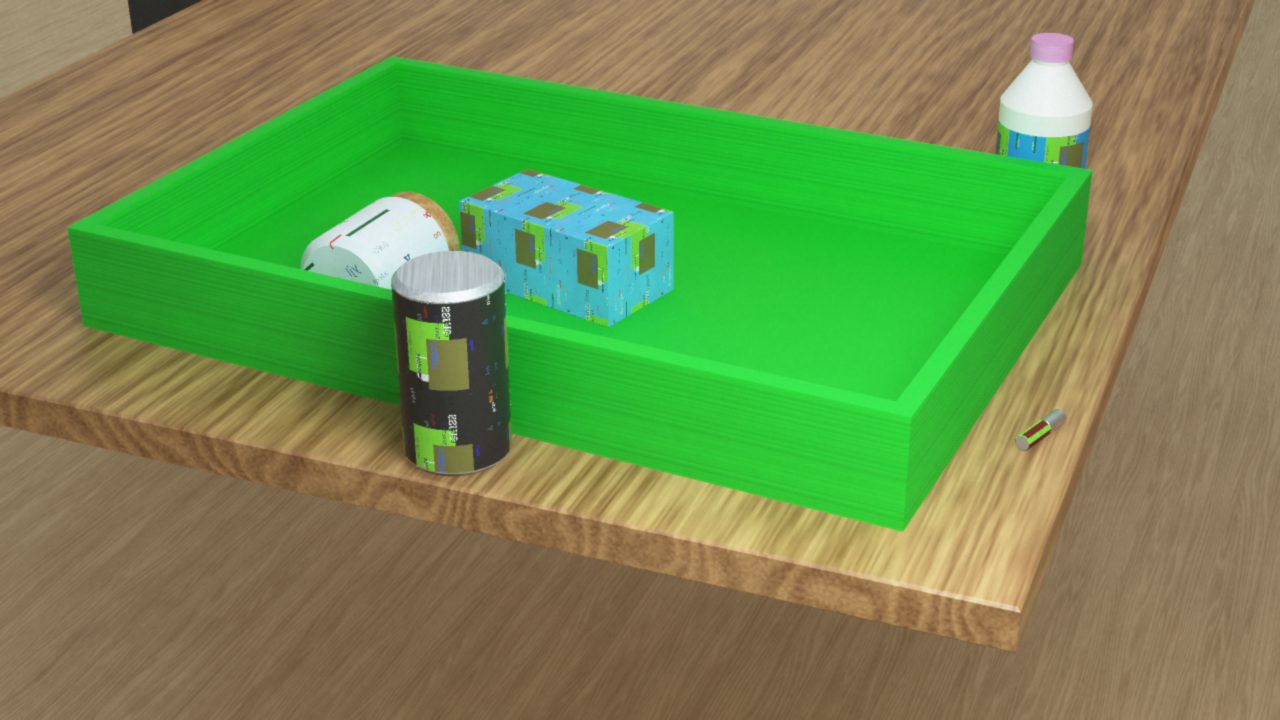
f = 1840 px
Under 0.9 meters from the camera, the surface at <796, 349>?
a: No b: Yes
a
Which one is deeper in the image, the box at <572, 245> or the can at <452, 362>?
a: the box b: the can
a
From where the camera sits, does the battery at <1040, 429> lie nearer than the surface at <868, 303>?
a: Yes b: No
a
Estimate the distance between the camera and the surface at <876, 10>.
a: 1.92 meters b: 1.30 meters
a
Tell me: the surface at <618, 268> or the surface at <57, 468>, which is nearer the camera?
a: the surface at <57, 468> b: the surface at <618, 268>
b
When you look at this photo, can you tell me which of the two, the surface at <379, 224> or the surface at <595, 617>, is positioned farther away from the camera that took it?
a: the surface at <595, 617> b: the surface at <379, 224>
a
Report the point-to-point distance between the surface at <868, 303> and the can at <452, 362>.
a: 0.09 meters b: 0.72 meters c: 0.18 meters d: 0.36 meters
d
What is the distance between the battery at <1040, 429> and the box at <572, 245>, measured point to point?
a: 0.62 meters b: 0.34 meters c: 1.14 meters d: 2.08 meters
b
